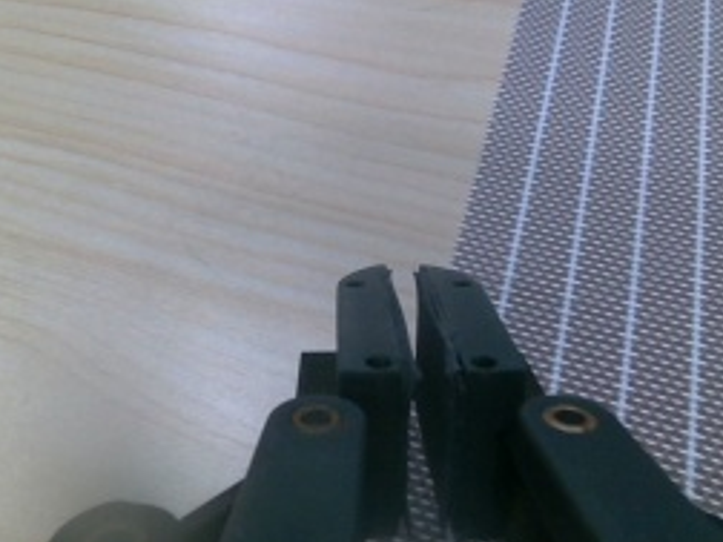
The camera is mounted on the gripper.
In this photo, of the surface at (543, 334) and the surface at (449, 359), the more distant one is the surface at (543, 334).
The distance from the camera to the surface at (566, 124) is 15.6 centimetres.
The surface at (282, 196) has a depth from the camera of 14.9 centimetres.
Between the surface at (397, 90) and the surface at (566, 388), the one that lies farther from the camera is the surface at (397, 90).
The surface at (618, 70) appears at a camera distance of 16.5 centimetres.
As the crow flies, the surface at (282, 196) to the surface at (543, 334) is 6.7 centimetres.
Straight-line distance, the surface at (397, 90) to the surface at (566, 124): 4.4 centimetres.
